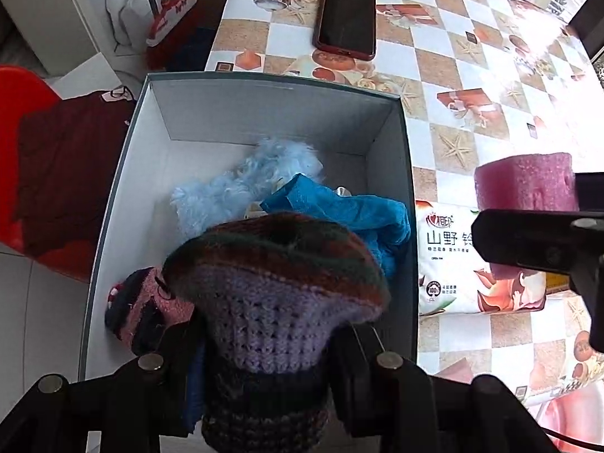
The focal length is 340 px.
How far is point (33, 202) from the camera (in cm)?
56.4
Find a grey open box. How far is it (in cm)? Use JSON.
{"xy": [408, 187], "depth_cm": 22.6}
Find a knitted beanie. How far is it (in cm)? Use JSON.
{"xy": [277, 276], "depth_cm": 7.7}
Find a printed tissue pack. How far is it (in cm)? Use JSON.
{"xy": [472, 270], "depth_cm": 24.1}
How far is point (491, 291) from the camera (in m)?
0.235
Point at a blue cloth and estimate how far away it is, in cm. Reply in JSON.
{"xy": [349, 215], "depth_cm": 19.4}
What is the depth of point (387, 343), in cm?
22.5
